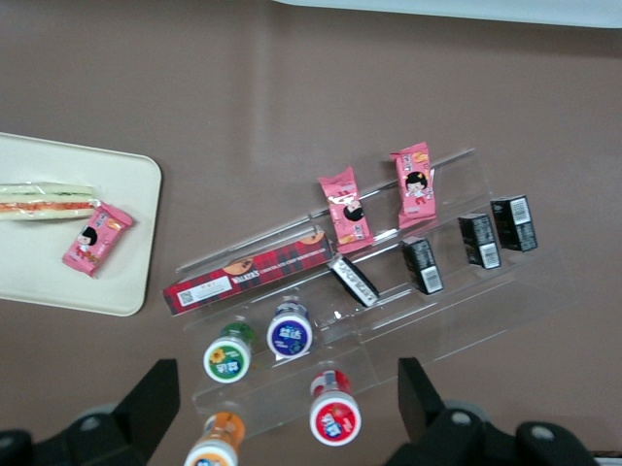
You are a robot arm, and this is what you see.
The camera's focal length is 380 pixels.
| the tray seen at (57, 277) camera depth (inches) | 24 |
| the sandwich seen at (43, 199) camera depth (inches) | 23 |
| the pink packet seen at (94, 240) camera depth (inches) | 23 |
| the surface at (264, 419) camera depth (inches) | 25 |
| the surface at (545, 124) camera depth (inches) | 25 |
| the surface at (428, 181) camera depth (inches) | 22 |
